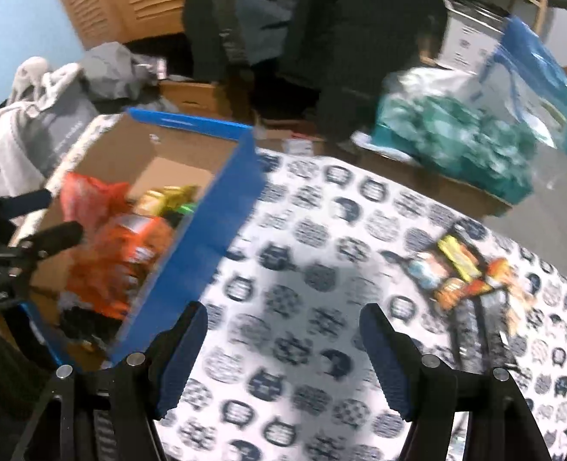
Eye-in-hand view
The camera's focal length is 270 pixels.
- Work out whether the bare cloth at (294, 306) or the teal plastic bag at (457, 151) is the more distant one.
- The teal plastic bag
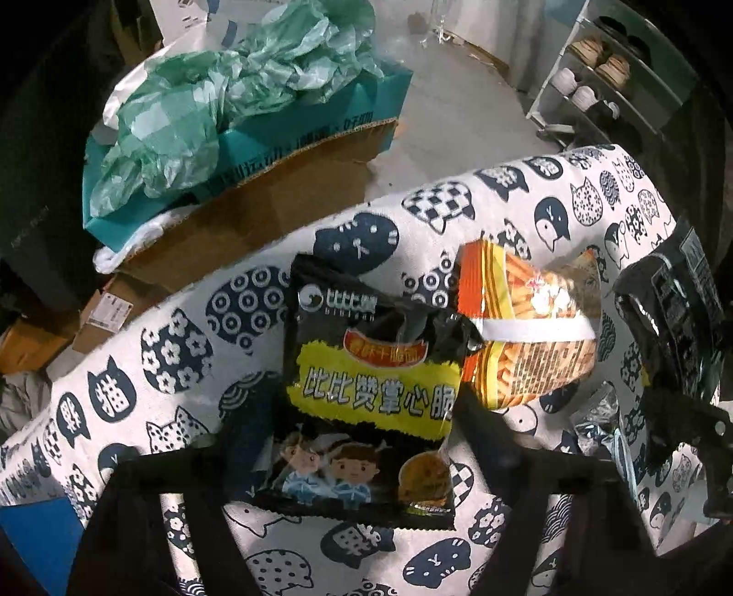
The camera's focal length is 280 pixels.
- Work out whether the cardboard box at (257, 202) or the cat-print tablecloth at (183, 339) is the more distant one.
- The cardboard box
